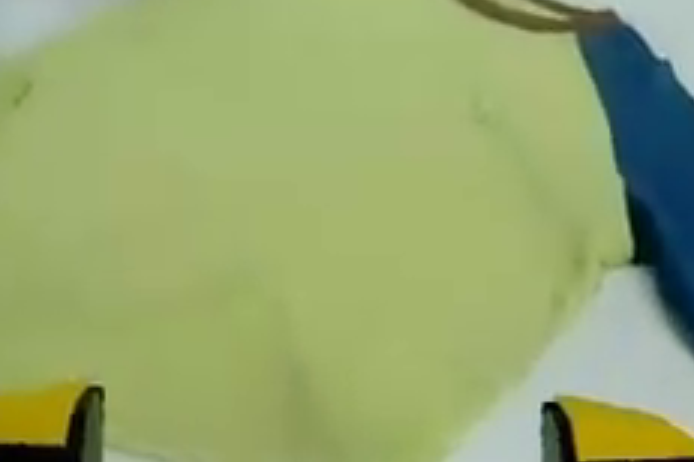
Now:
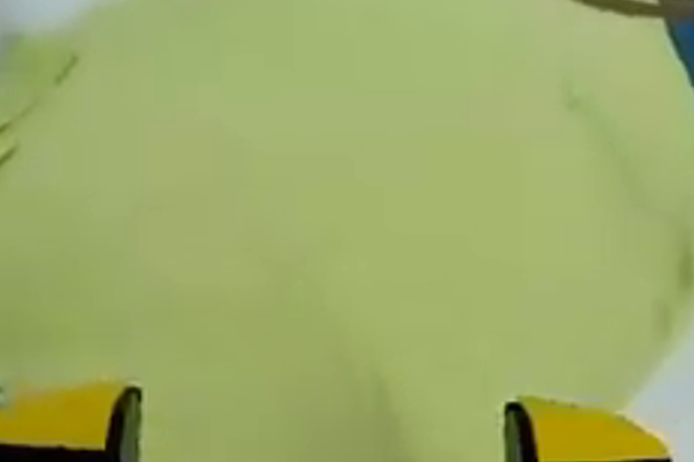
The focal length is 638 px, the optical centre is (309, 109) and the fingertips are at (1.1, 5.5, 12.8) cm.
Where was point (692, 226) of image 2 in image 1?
[587, 220]
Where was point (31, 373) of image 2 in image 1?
out of view
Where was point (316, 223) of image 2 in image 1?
[253, 228]
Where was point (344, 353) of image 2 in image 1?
[281, 338]
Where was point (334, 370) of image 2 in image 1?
[272, 352]
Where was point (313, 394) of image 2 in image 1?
[251, 372]
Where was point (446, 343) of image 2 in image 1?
[368, 332]
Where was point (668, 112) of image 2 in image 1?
[574, 120]
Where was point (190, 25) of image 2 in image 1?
[137, 52]
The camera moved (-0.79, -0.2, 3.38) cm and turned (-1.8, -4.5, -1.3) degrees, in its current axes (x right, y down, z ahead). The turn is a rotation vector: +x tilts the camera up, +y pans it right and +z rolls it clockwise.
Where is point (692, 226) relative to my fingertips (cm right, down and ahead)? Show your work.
Match in image 1: (587, 220)
Lens distortion: too large to triangulate
Estimated depth ≈ 21.4 cm
Right of the camera ≈ 15.0 cm
Down from the camera ≈ 4.6 cm
From the fingertips = (right, down, depth) - fingertips = (15.0, 4.6, 21.4) - (1.1, 5.5, 12.8) = (13.9, -0.9, 8.6) cm
Would closing now pinch that exact spot? no
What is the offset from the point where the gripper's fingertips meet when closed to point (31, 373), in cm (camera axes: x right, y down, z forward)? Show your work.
Match in image 1: out of view, so can't triangulate
Estimated depth ≈ 19.0 cm
Right of the camera ≈ -9.5 cm
Down from the camera ≈ 9.1 cm
From the fingertips = (right, down, depth) - fingertips = (-9.5, 9.1, 19.0) - (1.1, 5.5, 12.8) = (-10.6, 3.6, 6.2) cm
Would closing now pinch that exact spot? no
